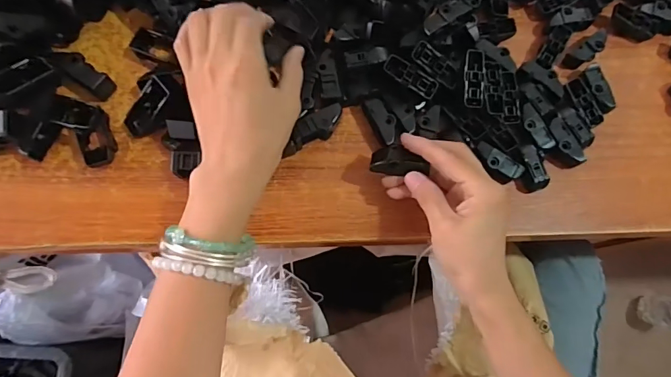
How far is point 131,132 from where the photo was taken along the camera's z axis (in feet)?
1.209

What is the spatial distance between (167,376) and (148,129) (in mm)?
197

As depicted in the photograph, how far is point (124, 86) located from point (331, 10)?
0.616 feet

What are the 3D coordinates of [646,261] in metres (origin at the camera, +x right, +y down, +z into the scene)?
(0.842, 0.199, 1.091)

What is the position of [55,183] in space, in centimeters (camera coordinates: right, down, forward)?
(-21.7, -0.3, 35.3)

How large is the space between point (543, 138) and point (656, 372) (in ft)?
3.051

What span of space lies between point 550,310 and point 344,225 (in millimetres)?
295

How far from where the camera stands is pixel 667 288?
105.9cm

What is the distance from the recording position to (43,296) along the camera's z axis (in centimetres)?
74.1

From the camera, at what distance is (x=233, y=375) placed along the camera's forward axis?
14.40 inches

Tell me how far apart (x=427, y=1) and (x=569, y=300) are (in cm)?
36.6

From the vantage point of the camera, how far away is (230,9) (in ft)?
0.973

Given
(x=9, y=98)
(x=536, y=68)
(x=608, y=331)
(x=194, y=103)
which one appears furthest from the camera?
(x=608, y=331)

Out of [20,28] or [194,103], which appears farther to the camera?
[20,28]

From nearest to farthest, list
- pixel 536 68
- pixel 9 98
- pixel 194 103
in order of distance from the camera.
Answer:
1. pixel 194 103
2. pixel 9 98
3. pixel 536 68

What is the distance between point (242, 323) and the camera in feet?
1.102

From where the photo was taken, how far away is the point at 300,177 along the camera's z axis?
1.196 ft

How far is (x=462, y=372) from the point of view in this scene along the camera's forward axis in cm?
41.5

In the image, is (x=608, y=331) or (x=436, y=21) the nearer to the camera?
(x=436, y=21)

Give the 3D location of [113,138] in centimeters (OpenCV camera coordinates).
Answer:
(-17.9, -4.0, 36.5)

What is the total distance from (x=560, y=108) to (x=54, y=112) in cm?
42.4

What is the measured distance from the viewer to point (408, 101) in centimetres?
36.8

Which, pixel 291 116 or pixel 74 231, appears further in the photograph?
pixel 74 231
